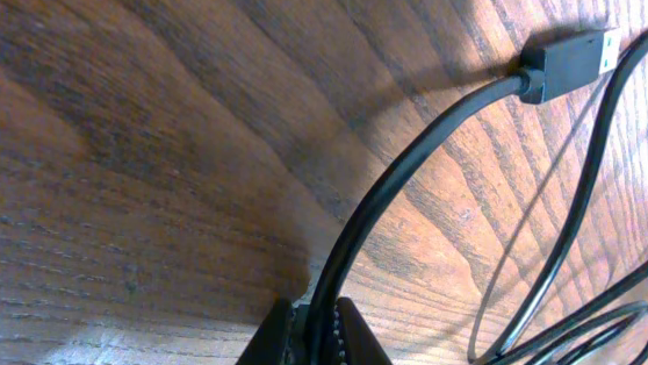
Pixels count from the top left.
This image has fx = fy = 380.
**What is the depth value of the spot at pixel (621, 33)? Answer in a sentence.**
Seen from the camera, the spot at pixel (621, 33) lies at a depth of 12.4 centimeters.

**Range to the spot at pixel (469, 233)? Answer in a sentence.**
The estimated depth of the spot at pixel (469, 233) from the camera is 13.1 centimeters.

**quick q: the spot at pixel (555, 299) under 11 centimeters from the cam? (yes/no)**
No.

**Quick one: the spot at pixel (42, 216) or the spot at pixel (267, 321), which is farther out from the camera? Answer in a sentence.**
From the camera's viewpoint, the farther of the spot at pixel (267, 321) and the spot at pixel (42, 216) is the spot at pixel (267, 321).

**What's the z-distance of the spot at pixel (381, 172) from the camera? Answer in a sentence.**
The camera depth at the spot at pixel (381, 172) is 9.2 centimeters.

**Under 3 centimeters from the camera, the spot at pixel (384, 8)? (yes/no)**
No.

